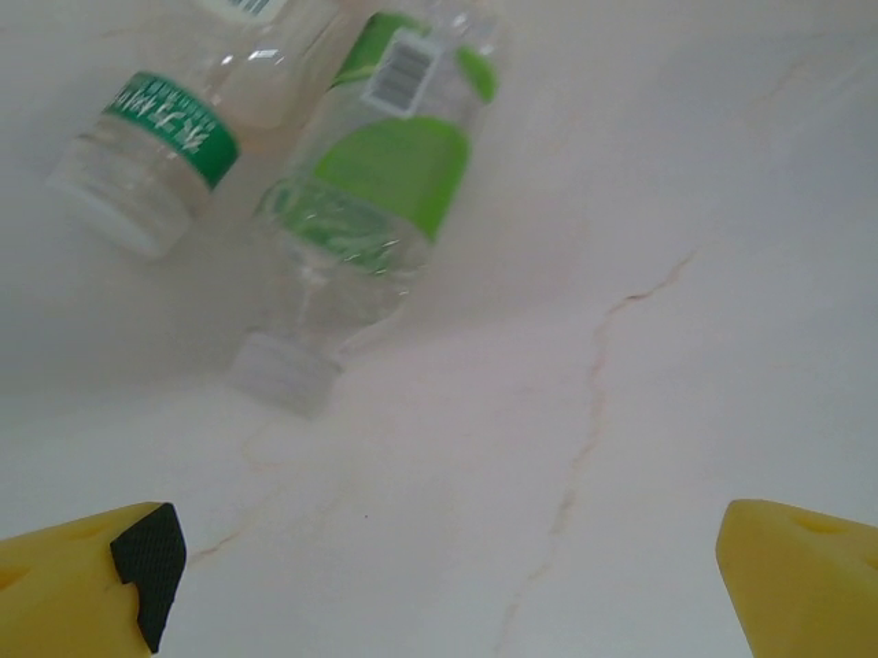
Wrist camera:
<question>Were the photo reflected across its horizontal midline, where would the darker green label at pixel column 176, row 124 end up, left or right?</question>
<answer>left</answer>
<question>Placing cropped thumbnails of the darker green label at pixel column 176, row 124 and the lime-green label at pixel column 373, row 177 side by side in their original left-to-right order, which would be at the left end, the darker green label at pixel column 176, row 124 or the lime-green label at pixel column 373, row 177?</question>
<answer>the darker green label</answer>
